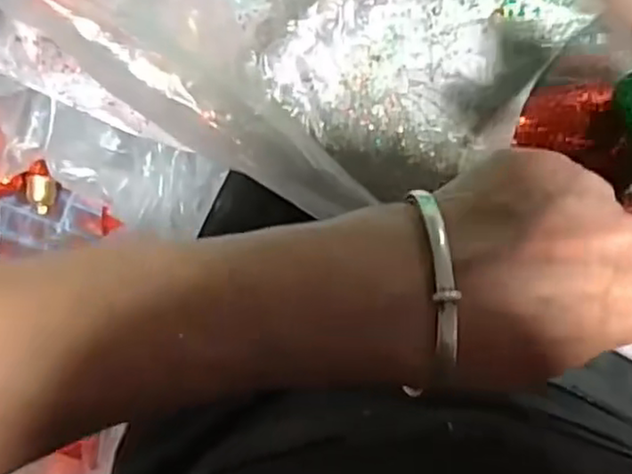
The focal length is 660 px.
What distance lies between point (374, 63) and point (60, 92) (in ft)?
0.636

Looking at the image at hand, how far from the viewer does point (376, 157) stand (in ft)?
1.251

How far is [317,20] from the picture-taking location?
1.228ft

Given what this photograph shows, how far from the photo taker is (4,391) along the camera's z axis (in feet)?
0.608

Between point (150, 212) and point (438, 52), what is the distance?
25.9cm

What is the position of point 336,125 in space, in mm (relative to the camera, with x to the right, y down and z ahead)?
(12, -64, 379)

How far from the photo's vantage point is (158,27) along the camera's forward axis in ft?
1.187

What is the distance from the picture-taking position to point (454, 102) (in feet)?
1.254

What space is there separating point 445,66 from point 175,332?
259 millimetres

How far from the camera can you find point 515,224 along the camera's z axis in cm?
19.1

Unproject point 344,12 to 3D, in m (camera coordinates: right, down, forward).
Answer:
(0.017, -0.129, 0.375)

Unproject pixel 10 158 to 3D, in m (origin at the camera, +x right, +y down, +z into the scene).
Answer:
(-0.250, -0.065, 0.544)

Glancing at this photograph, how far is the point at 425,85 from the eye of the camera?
38.2 cm

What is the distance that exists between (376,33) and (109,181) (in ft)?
0.790

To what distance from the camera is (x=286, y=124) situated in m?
0.374

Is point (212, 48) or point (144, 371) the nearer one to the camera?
point (144, 371)

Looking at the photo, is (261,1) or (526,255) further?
(261,1)

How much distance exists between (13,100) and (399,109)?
0.361 m

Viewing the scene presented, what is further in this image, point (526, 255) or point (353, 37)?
point (353, 37)

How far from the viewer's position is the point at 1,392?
0.185 meters
